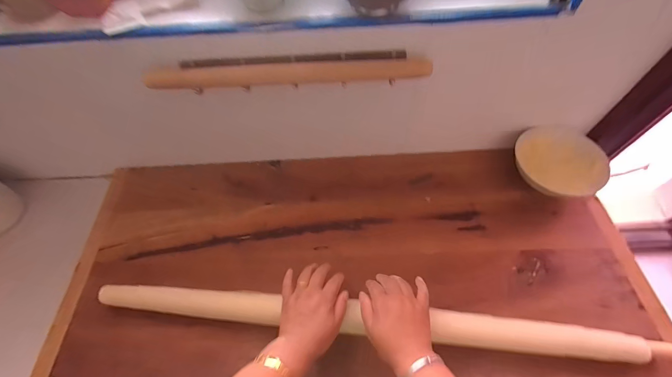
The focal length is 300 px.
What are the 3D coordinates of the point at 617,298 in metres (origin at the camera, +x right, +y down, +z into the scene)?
(0.466, 0.183, 0.500)

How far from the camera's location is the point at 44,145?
81.7cm

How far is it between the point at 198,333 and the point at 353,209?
348 millimetres

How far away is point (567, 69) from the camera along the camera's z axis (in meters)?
0.625

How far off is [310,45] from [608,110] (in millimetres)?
587

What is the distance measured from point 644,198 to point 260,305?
179.7 centimetres

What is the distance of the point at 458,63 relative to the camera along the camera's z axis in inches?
28.59

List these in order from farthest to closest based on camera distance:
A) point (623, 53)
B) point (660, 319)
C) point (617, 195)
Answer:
1. point (617, 195)
2. point (623, 53)
3. point (660, 319)

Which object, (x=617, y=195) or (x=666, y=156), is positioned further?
(x=617, y=195)

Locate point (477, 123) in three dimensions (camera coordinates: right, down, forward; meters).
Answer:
(0.353, -0.162, 0.752)

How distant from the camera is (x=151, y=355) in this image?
1.531ft

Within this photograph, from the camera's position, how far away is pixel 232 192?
2.078ft

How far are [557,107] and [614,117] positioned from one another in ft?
0.318

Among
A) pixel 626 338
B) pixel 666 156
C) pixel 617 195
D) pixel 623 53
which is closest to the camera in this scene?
pixel 626 338

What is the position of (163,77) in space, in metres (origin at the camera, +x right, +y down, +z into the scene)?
(-0.256, -0.166, 0.449)

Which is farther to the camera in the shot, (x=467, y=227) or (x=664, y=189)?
(x=664, y=189)

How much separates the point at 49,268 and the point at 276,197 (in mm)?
582

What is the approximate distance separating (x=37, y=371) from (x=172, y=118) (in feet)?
3.111

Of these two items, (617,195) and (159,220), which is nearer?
(159,220)

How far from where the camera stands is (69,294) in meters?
0.532

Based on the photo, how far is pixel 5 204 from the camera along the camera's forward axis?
638 mm

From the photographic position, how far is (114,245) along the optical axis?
574 mm

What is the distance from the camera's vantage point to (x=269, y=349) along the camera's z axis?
1.228 ft
